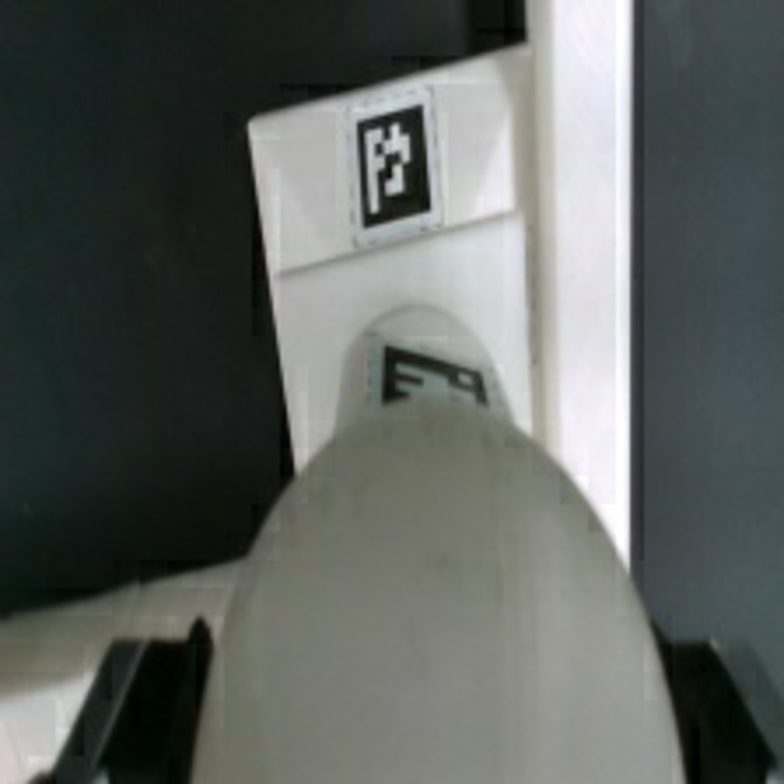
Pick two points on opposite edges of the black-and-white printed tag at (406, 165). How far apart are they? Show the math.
Actual size ≈ 2.6 cm
Edge pixels: (352, 169), (436, 163)
Size in the image = √((436 − 352)² + (169 − 163)²) = 84 px
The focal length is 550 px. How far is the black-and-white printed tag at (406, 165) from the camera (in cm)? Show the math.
Depth = focal length × actual size / size in the image = 550 × 2.6 / 84 = 17.0 cm
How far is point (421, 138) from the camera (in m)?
0.17
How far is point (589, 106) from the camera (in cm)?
15.3
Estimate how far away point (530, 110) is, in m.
0.17
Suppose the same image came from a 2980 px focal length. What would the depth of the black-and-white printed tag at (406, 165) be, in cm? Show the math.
Depth = focal length × actual size / size in the image = 2980 × 2.6 / 84 = 92.2 cm
